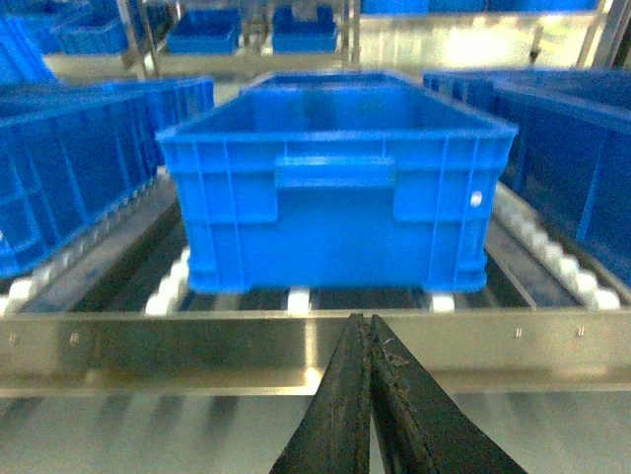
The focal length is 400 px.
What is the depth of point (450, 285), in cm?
39.6
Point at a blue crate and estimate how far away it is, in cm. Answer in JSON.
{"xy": [335, 187], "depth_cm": 33.5}
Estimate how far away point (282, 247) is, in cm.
38.5
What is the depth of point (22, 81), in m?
1.015
